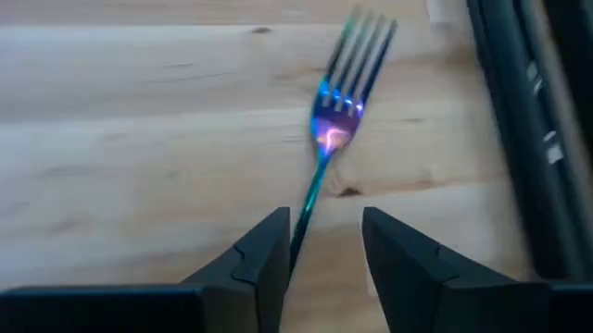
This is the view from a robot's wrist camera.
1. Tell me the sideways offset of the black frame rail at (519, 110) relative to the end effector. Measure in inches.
4 inches to the right
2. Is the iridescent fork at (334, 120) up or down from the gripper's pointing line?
up
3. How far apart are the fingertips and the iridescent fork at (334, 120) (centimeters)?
6 centimeters
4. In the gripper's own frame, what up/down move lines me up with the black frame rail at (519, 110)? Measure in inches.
1 inch up
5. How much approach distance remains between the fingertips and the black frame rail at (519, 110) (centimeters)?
7 centimeters
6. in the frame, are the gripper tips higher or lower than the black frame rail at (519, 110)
lower
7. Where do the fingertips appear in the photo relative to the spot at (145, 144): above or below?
below
